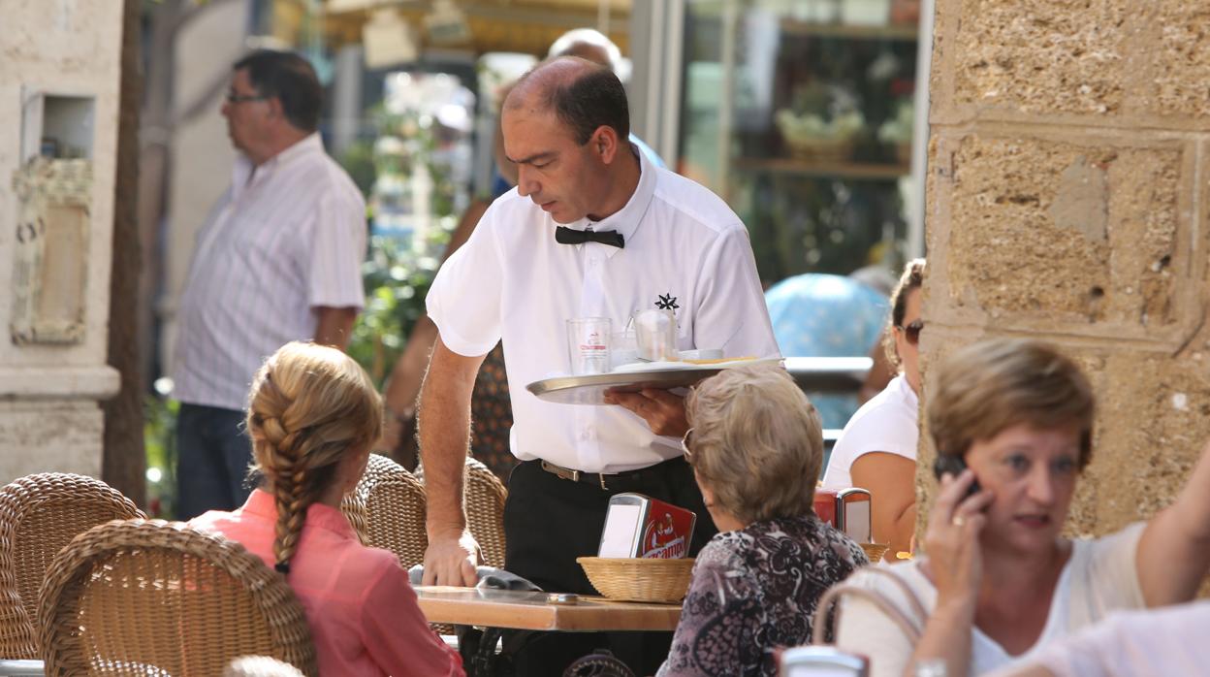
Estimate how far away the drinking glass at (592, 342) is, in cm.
773.4
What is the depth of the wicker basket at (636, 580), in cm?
707.0
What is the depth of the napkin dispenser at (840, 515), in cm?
780.5
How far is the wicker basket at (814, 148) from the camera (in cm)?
1931.2
